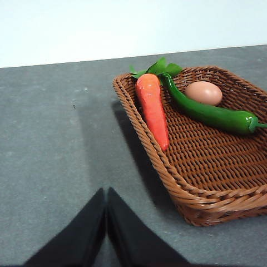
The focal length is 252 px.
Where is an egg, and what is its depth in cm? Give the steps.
Position in the image: (203, 92)
Endpoints: (186, 87), (222, 97)
Size in the image = sqrt((222 - 186)^2 + (97 - 87)^2) = 37 px
Physical size: about 5.9 cm
Distance from the camera = focal length * physical size / size in the image = 252 * 5.9 / 37 = 40.2 cm
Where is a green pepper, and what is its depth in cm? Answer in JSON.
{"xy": [208, 113], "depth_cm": 36.9}
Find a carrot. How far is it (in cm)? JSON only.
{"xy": [152, 108], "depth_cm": 36.2}
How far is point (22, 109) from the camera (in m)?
0.481
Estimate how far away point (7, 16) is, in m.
0.629
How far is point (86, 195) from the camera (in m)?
0.291
